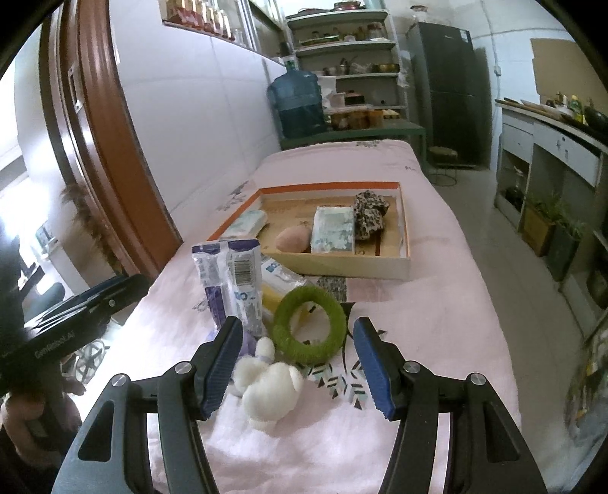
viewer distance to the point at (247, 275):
0.208m.
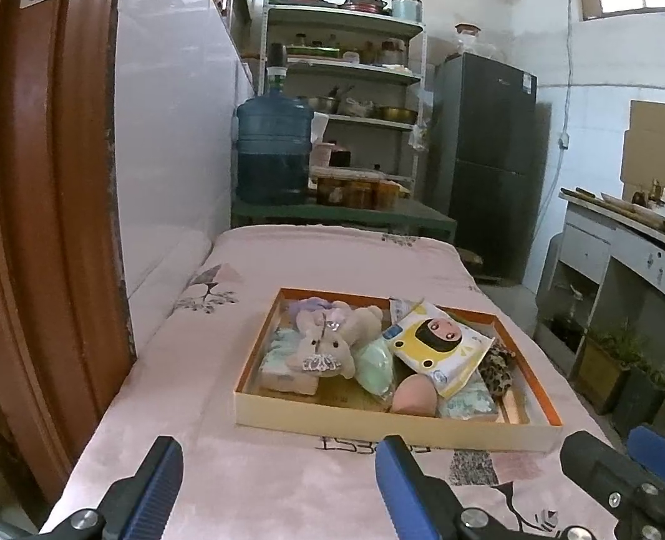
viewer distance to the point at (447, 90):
2.229m.
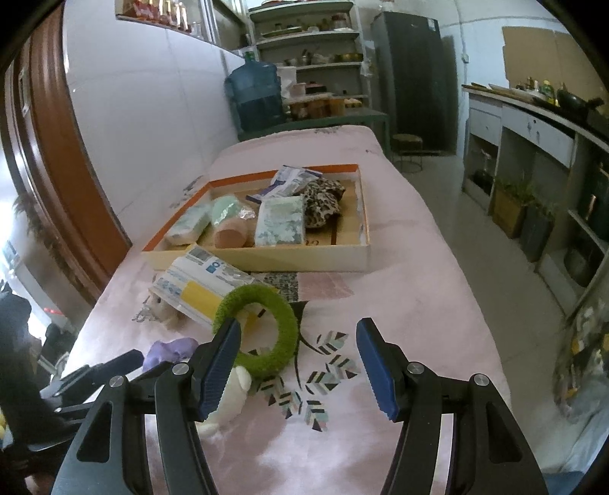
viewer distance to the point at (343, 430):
0.127m.
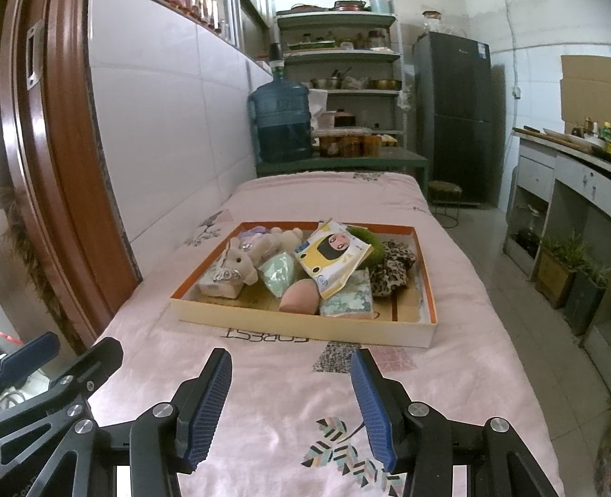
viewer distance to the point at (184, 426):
0.061m.
